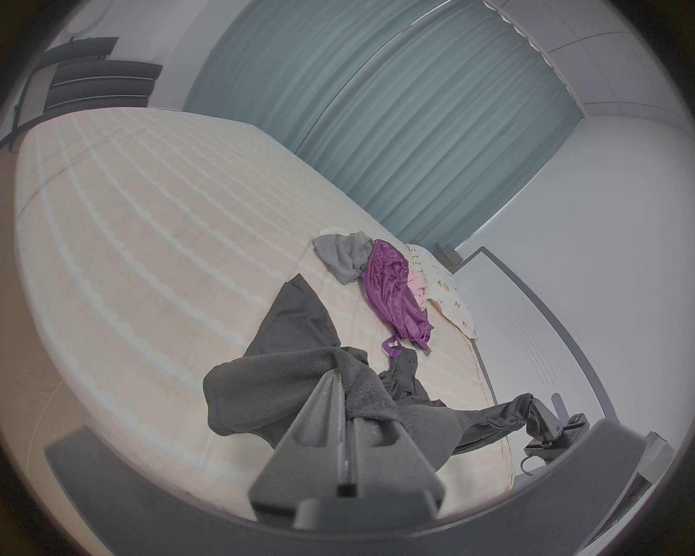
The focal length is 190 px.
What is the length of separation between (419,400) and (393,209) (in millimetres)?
1555

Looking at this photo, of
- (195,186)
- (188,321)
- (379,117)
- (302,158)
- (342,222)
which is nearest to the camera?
(188,321)

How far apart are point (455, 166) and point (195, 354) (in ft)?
6.149

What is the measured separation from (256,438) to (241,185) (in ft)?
1.900

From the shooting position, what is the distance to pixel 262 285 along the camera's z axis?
1.027 feet

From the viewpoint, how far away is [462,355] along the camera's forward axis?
711mm

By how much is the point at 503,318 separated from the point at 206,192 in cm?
133.8

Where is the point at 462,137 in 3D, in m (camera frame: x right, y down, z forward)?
(0.946, -1.152, 1.153)

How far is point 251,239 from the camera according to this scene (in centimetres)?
36.3

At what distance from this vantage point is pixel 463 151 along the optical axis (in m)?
1.213

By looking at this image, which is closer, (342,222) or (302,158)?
(342,222)

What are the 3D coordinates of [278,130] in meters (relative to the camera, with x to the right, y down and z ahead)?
(-0.607, -1.319, 1.350)

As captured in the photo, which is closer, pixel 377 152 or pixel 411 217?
pixel 377 152

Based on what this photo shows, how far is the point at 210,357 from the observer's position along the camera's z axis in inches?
7.37

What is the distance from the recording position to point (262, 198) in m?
0.495

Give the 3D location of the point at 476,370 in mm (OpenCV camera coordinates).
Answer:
(617, 439, 728)

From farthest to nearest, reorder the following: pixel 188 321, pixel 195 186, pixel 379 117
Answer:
pixel 379 117 → pixel 195 186 → pixel 188 321

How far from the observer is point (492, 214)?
142.5 centimetres

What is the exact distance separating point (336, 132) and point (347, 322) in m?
1.598

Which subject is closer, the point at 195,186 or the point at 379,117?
the point at 195,186

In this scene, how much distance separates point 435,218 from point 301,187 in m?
1.311

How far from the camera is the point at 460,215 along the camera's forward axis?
1526 millimetres

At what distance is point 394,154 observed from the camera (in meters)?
1.342
